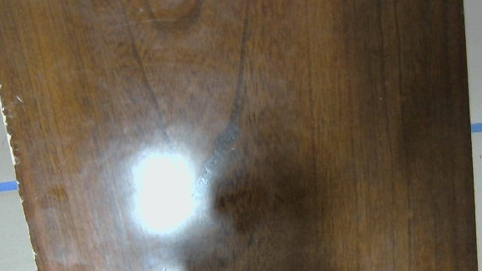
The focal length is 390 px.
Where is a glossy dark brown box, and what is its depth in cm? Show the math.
Location: (241, 145)
Edges: (18, 175), (470, 152)
Span in pixels = sqrt((470 - 18)^2 + (175 - 152)^2) = 453 px
Physical span ≈ 25.4 cm
Distance from the camera = focal length * physical span / span in pixels = 390 * 25.4 / 453 = 21.9 cm
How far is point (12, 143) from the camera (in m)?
0.22
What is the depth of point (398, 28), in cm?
20.6
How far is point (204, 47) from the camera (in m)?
0.21
